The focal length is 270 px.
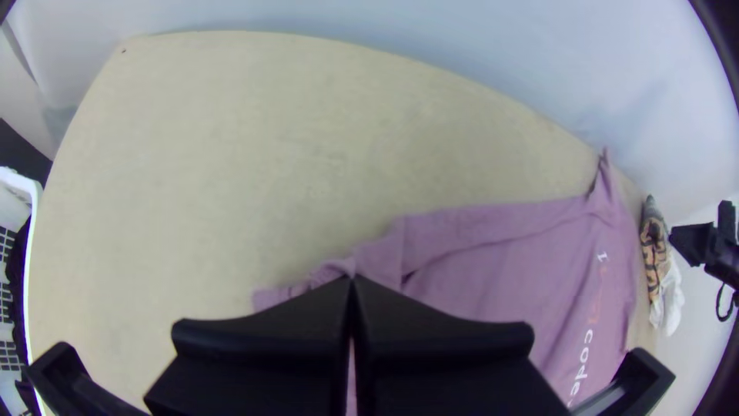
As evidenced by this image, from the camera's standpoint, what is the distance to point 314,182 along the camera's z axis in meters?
0.19

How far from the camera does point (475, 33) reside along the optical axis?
22.5 centimetres

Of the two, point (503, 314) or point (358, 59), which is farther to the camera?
point (358, 59)

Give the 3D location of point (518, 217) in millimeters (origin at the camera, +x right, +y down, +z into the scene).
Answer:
(164, 4, 223)

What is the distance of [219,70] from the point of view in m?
0.21

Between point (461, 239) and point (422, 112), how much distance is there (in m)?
0.12

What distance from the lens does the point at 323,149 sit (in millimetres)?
203

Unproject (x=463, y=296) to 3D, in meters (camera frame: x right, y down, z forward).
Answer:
(0.090, 0.067, 0.191)

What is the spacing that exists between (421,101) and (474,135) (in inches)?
2.50

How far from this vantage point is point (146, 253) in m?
0.15

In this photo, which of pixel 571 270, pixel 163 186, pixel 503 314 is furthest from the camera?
pixel 571 270

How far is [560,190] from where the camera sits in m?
0.25

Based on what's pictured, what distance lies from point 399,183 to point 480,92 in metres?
0.17

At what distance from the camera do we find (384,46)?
26.2cm

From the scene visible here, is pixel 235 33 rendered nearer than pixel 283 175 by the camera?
No

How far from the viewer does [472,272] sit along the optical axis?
0.650 feet

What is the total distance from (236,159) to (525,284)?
0.28m

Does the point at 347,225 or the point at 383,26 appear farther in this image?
the point at 383,26

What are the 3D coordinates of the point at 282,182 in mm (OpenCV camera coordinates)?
(-50, -23, 190)

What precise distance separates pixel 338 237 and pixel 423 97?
0.534 feet

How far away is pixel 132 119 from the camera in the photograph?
0.584 ft

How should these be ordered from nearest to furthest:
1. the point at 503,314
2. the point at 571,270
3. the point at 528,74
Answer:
the point at 503,314 → the point at 571,270 → the point at 528,74

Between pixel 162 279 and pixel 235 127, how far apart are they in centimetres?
13.2
